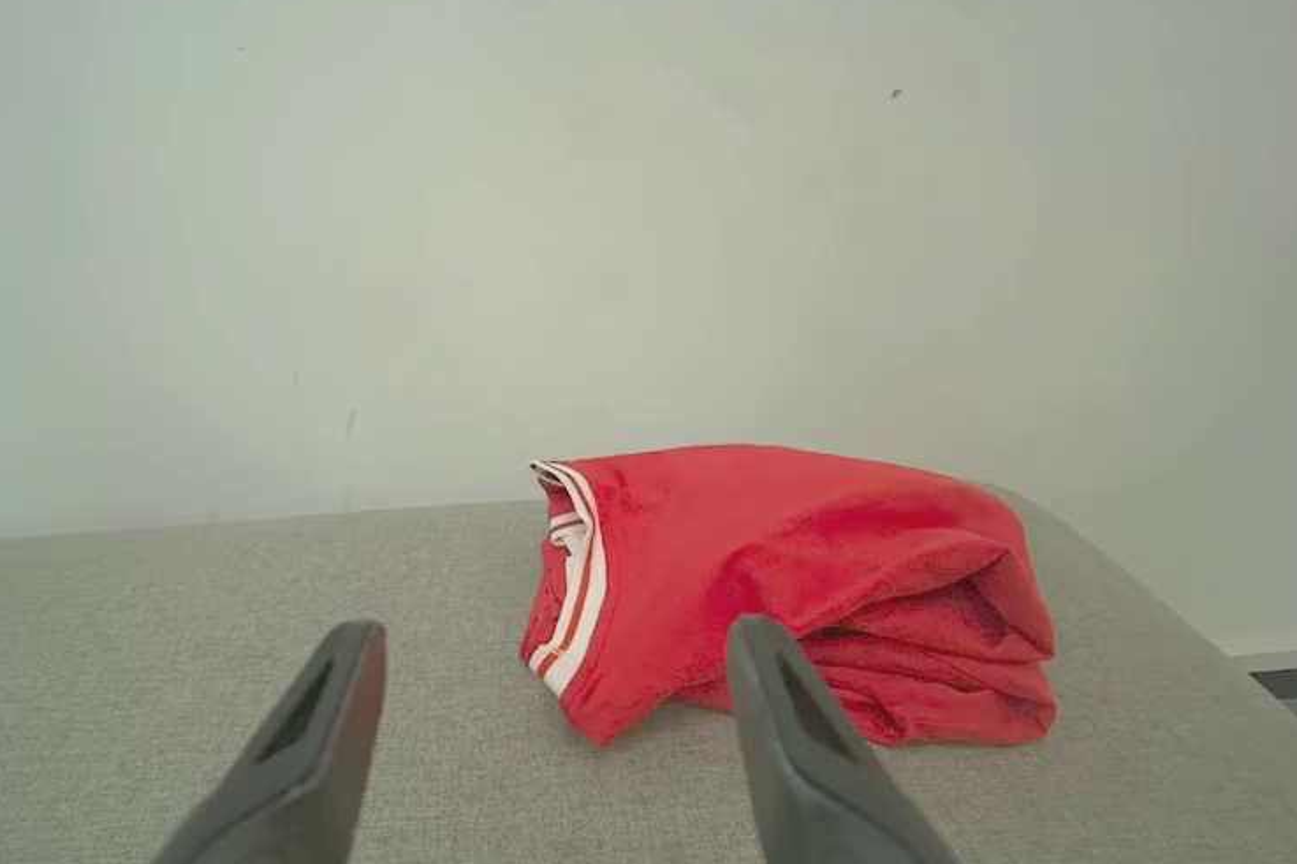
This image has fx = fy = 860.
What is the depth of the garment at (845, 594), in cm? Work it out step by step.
Real size ≈ 19.4 cm
Endpoints: (535, 596), (1038, 593)
Apparent size = √((1038 - 535)² + (596 - 593)²) = 503 px
Depth = focal length × real size / apparent size = 860 × 19.4 / 503 = 33.2 cm
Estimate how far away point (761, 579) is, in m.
0.306
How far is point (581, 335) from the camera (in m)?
0.601
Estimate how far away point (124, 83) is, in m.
0.507
